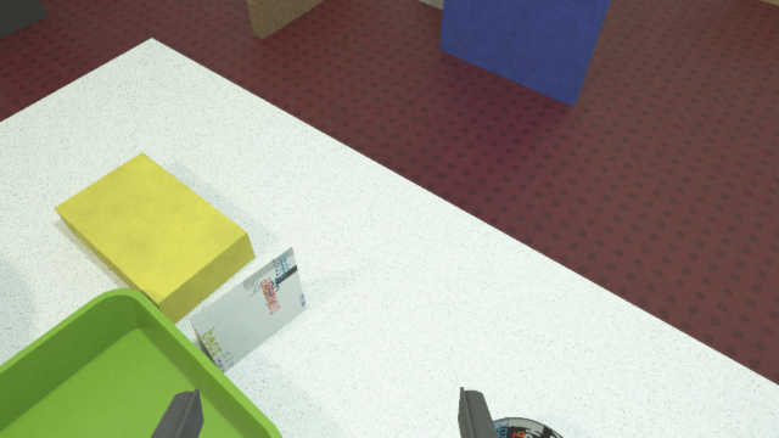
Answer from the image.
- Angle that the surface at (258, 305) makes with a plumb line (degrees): 0
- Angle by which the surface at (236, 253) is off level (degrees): 90
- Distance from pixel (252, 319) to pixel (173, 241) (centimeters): 13.3
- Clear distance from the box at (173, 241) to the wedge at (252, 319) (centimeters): 4.1
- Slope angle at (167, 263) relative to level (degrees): 0
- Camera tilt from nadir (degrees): 39
